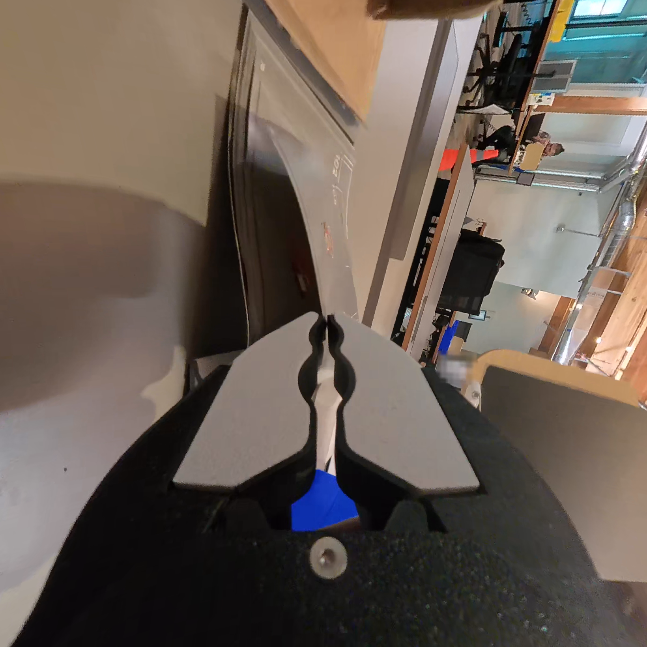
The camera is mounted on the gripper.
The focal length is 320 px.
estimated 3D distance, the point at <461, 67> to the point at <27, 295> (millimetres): 560
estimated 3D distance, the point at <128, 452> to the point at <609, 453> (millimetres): 630
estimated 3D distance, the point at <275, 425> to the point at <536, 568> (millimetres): 56
